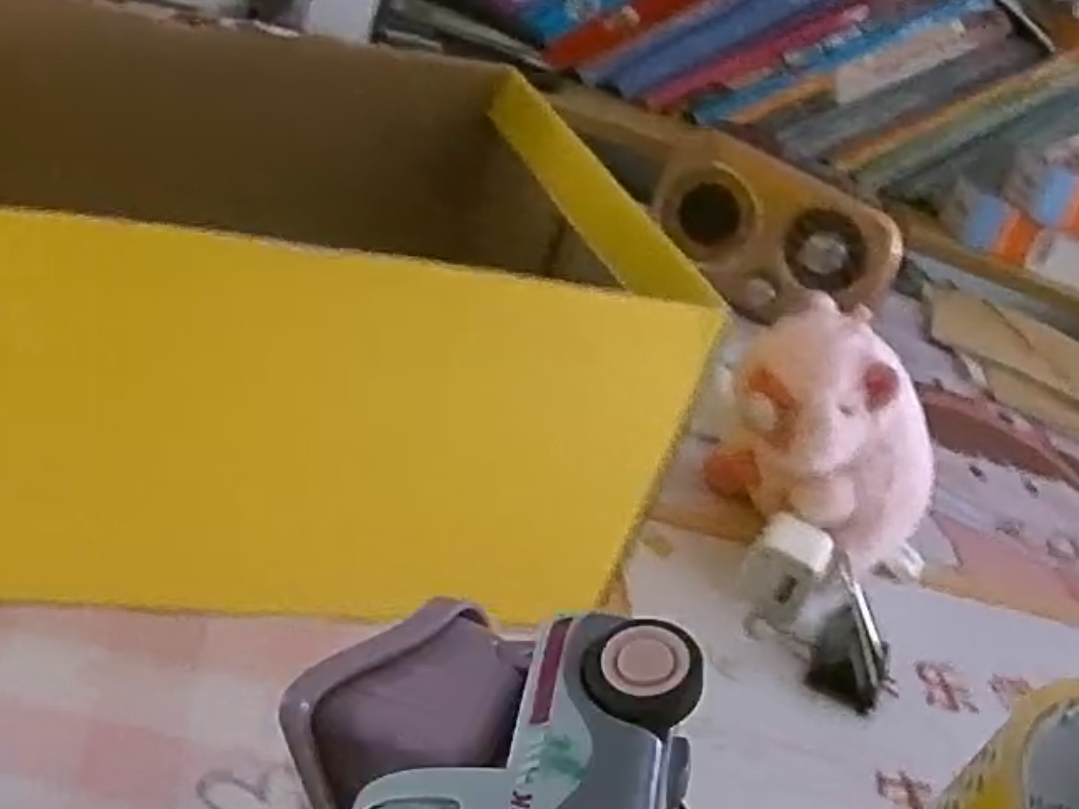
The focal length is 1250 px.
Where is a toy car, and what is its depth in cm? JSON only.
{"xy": [495, 794], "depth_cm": 13.1}
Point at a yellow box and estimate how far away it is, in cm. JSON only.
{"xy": [180, 313], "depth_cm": 28.3}
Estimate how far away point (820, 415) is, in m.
0.417
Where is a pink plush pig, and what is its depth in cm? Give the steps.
Pixel: (828, 441)
Edge pixels: (791, 511), (885, 345)
Size in pixels = √((885 - 791)² + (511 - 345)²) = 191 px
True size ≈ 7.0 cm
Distance from the camera = focal length × true size / size in pixels = 1250 × 7.0 / 191 = 45.8 cm
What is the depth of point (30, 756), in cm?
28.7
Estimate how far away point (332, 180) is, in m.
0.483
